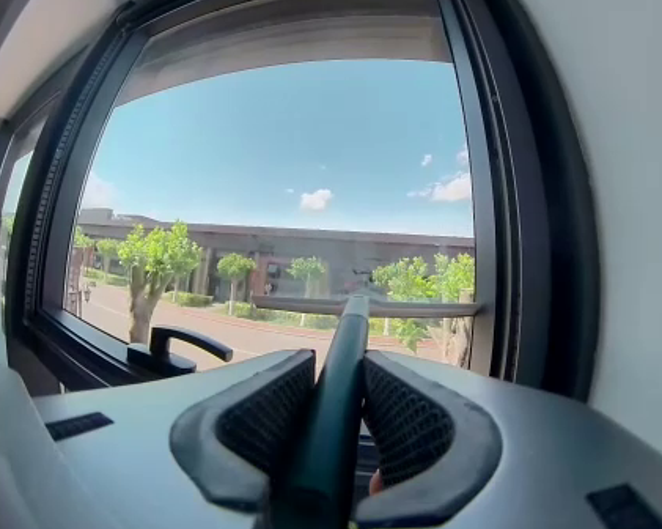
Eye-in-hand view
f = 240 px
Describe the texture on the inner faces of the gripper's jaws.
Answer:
The inner faces have a dark, grid-like textured surface.
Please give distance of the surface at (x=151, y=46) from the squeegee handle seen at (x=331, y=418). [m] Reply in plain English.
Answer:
The straight-line distance between the surface at (x=151, y=46) and the squeegee handle seen at (x=331, y=418) is 0.877 meters.
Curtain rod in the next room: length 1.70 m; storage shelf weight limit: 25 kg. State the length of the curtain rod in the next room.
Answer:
1.70 m
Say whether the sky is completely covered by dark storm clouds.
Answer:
No, the sky is mostly clear and blue.
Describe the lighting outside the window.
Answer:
It is bright, sunny daylight.
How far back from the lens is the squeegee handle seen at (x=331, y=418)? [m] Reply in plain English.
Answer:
From the viewpoint of this photo, the squeegee handle seen at (x=331, y=418) is 0.088 meters away.
